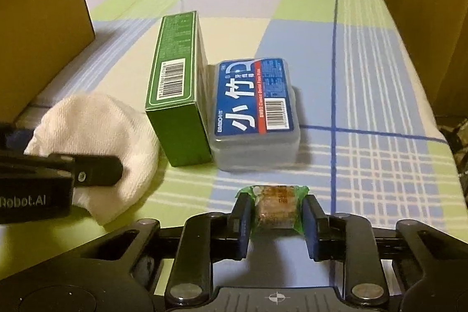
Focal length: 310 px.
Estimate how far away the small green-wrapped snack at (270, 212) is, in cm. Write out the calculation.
Actual size: about 2.0 cm
Edges: (269, 228), (274, 185)
Size in the image = sqrt((274 - 269)^2 + (228 - 185)^2) = 43 px
Distance = focal length * actual size / size in the image = 310 * 2.0 / 43 = 14.4 cm
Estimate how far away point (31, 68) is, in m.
0.243
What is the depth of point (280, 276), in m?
0.151
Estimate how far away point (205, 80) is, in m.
0.215
